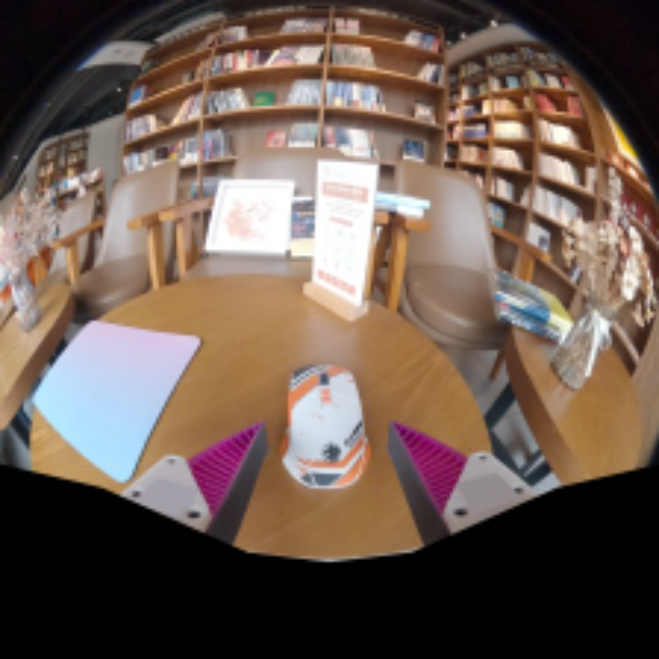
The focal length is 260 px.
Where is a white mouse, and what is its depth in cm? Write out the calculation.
Position in the image: (325, 425)
Opposite edges: (289, 426), (363, 426)
Span in the image = 363 − 289 = 74 px
Actual span ≈ 5.6 cm
Distance from the camera = focal length × actual span / span in the image = 260 × 5.6 / 74 = 19.7 cm
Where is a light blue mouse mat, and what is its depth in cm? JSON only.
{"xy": [116, 392], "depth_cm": 20.6}
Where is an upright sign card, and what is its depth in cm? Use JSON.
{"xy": [345, 236], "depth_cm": 32.7}
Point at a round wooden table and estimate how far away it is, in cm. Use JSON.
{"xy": [266, 325], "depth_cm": 33.8}
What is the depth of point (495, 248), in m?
2.387
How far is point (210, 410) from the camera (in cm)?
21.9
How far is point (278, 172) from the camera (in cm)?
82.1
